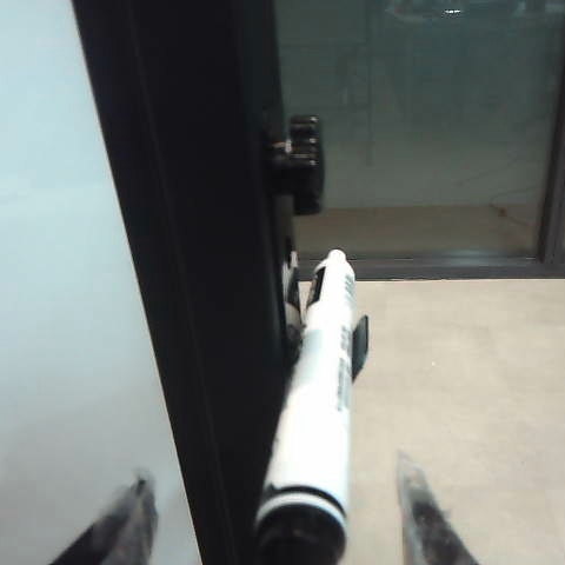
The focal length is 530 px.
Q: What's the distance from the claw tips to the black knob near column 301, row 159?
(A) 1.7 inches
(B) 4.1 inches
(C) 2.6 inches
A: (C)
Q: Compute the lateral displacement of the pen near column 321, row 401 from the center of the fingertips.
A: Right 0.3 inches.
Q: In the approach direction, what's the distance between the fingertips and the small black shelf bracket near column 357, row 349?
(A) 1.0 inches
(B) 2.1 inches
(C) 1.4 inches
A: (B)
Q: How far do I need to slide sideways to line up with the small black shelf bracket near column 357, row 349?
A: Right 0.6 inches.
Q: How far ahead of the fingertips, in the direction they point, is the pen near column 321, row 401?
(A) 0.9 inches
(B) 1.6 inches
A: (A)
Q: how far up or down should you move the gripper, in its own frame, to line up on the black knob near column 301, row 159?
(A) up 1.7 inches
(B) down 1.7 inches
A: (A)
